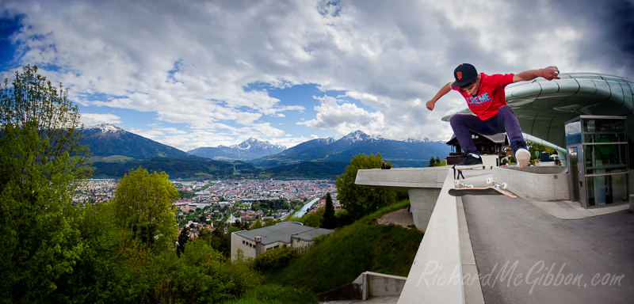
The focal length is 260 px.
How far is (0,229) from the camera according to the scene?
10.5m

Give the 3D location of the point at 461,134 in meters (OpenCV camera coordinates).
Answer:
(3.55, -0.44, 6.29)

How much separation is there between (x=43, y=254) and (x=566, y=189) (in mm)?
18524

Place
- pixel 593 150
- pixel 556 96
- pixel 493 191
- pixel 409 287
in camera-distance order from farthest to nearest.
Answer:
pixel 556 96 > pixel 493 191 > pixel 593 150 > pixel 409 287

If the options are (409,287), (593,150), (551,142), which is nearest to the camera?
(409,287)

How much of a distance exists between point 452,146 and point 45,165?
3071 cm

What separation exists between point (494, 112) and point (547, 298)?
15.1ft

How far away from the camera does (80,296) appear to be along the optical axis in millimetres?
11266

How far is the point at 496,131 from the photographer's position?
611 centimetres

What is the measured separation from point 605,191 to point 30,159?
20902 millimetres

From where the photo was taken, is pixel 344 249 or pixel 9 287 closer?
pixel 9 287

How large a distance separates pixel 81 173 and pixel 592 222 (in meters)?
20.5

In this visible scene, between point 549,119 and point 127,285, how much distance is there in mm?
21244

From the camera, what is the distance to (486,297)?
7.34 ft

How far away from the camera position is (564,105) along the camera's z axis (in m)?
9.46

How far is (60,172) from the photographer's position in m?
12.9

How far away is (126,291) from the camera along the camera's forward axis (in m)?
11.7

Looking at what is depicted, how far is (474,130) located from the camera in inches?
249

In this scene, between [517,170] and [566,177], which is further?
[517,170]

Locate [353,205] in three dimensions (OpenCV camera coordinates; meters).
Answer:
(4.81, 6.99, 33.53)

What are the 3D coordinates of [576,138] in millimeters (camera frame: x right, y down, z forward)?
(6446, -325, 6375)

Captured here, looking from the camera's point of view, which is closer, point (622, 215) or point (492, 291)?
point (492, 291)

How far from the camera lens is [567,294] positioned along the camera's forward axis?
7.36 ft
